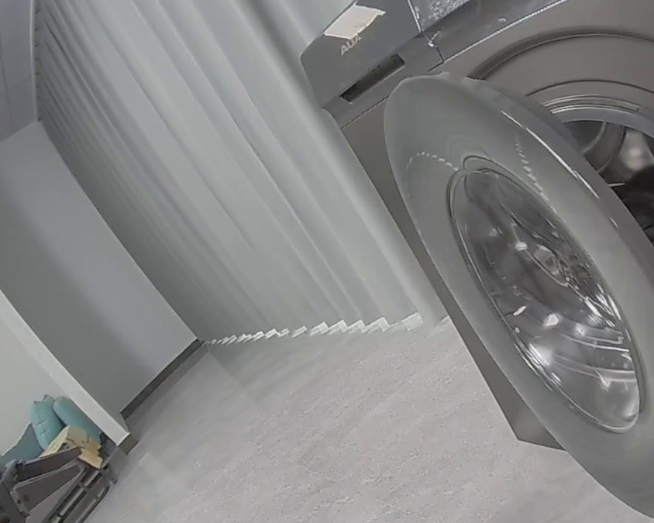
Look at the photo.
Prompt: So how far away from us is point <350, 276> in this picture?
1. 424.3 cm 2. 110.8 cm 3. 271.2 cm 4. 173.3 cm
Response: 4. 173.3 cm

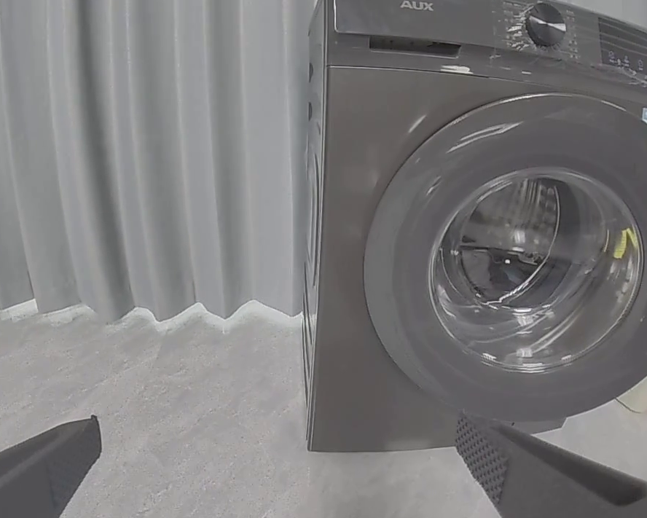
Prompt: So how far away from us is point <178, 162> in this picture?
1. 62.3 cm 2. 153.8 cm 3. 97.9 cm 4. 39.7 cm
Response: 3. 97.9 cm

